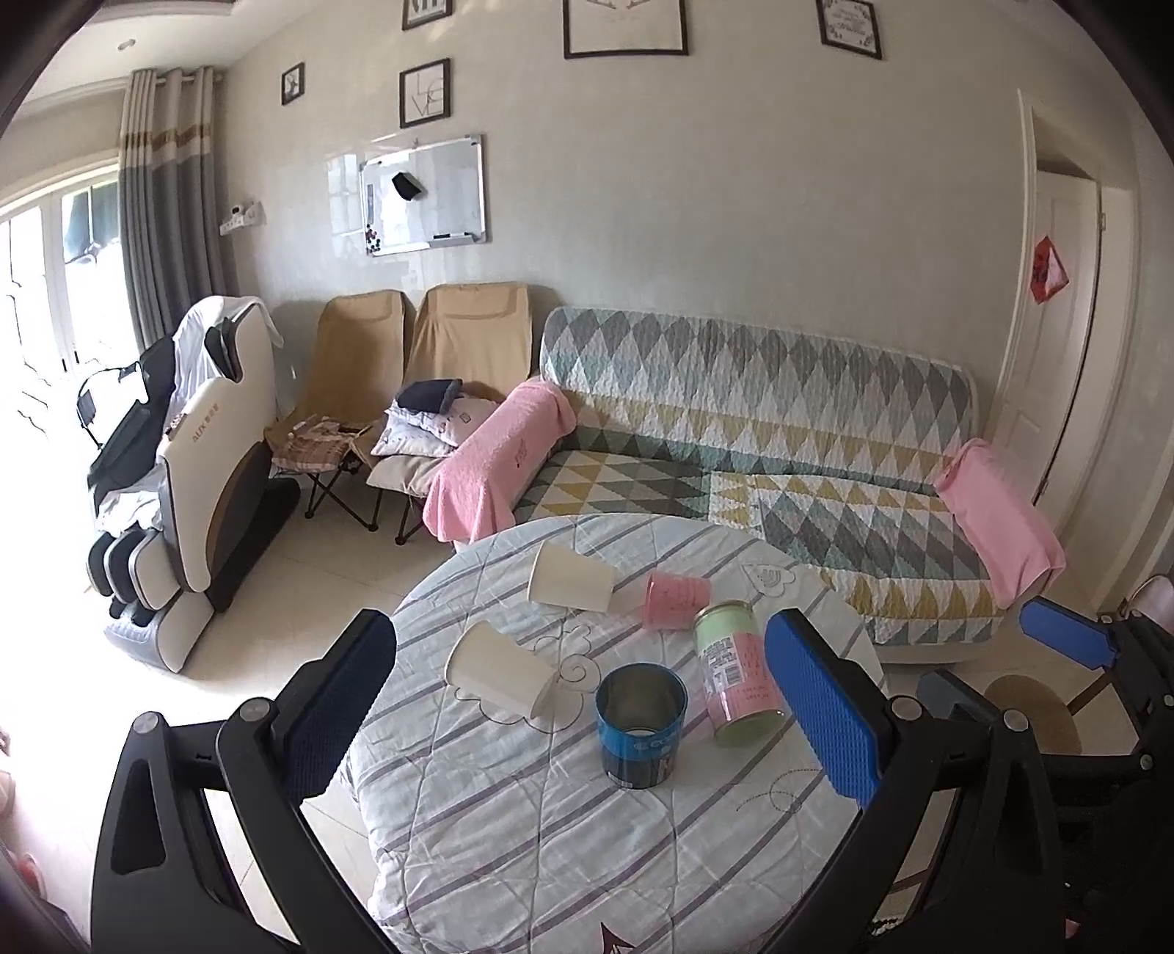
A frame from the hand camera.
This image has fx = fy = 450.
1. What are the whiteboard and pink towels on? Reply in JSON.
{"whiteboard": "on the wall", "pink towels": "on the sofa arms"}
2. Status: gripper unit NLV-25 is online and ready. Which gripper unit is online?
The gripper unit online is NLV-25.
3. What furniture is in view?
There is a table, a sofa, a massage chair and two tan folding chairs.
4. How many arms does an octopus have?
Eight arms
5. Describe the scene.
This is a bright living room seen from behind a gripper with blue pads. A cloth-covered table in front holds cups and cans, with a patterned sofa beyond it. A massage chair and two tan folding chairs are on the left, and a whiteboard and framed pictures hang on the wall.
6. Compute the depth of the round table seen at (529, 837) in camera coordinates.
About 11.1 inches.
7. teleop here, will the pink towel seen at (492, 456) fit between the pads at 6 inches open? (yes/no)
No.
